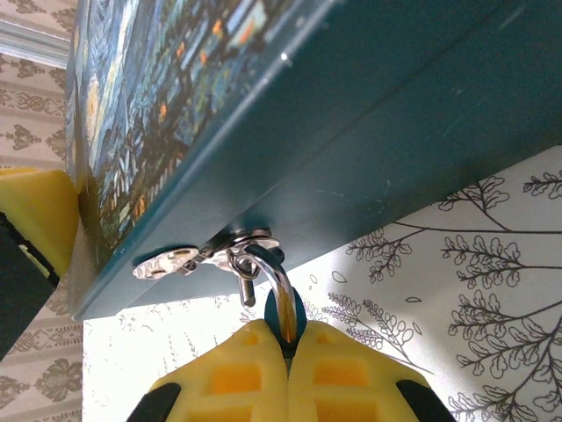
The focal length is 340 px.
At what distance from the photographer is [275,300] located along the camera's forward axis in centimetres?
8.9

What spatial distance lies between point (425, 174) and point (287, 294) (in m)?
0.042

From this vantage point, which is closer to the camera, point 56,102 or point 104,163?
point 104,163

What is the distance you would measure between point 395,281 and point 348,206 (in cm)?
3.8

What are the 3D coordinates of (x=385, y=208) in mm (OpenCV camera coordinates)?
(27, -1, 90)

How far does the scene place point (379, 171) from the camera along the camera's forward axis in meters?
0.067

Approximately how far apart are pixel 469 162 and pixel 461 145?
0.011 metres

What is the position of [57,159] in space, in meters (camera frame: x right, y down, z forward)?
(-0.426, -0.096, 0.639)

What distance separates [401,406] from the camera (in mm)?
56

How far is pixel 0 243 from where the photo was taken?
0.091 meters

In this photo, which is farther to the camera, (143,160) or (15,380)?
(15,380)

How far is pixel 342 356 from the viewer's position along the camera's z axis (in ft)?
0.237

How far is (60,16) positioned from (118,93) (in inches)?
27.34

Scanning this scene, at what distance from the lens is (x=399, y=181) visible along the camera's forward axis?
7.4cm

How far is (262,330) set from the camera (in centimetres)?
8.5

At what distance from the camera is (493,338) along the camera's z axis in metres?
0.083

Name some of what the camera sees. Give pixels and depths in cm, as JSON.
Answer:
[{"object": "box", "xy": [378, 105], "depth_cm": 4.6}, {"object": "padlock", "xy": [283, 299], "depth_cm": 8.4}]

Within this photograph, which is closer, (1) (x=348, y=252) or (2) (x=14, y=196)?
(2) (x=14, y=196)
